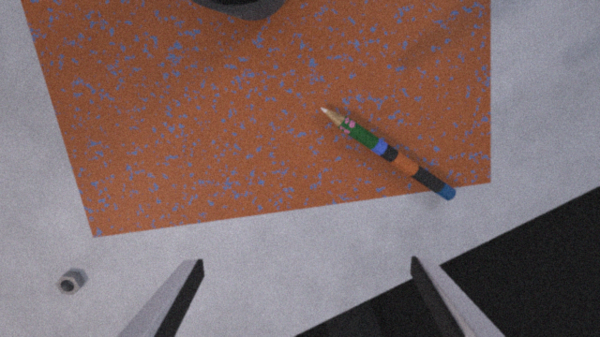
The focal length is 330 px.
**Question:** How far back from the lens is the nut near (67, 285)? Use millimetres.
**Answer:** 272 millimetres

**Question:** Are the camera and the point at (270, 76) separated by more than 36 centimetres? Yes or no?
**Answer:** No

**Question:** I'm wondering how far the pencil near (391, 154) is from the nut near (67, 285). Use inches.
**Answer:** 11.1 inches

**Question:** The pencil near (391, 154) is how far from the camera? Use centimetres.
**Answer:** 24.8 centimetres

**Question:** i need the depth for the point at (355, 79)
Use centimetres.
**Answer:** 24.4 centimetres

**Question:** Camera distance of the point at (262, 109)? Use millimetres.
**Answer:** 247 millimetres

